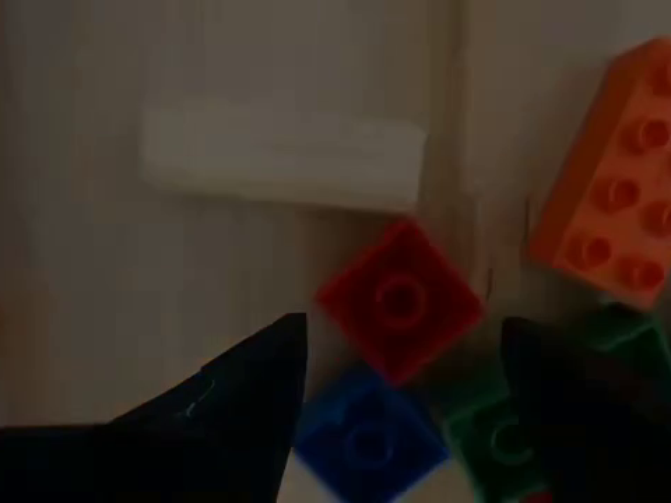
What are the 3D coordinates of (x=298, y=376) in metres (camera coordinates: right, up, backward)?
(-0.008, -0.027, -0.099)

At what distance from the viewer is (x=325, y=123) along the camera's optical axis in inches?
4.60

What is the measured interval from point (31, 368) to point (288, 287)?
0.08m

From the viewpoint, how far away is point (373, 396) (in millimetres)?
119

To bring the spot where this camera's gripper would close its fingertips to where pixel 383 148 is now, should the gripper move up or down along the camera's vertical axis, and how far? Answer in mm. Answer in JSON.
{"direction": "up", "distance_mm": 46}

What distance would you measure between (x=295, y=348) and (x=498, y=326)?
0.07 meters

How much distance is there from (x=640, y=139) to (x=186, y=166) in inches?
4.57

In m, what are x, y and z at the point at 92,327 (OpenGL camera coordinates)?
(-0.072, -0.023, -0.140)

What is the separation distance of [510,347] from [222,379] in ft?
0.21

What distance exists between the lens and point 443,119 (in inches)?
5.12

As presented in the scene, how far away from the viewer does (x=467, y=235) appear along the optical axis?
135 mm

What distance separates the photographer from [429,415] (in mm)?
127

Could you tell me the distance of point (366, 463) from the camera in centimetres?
12.0

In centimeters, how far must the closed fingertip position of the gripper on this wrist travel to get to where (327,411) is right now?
3.3

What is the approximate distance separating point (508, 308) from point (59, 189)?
0.14 meters

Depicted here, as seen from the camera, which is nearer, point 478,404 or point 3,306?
point 478,404

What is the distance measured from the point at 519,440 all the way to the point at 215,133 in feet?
0.38

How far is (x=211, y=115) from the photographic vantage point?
11.7 cm

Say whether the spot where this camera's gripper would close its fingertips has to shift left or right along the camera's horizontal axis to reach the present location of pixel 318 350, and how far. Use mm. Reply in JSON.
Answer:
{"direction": "left", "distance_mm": 23}

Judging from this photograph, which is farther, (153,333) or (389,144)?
(153,333)

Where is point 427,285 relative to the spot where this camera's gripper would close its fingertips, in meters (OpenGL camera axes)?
(0.006, 0.010, -0.007)

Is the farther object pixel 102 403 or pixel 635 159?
pixel 102 403

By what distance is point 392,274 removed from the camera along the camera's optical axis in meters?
0.11

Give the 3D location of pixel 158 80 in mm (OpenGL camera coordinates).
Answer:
(-49, 48, -130)

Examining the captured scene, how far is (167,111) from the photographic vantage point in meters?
0.12
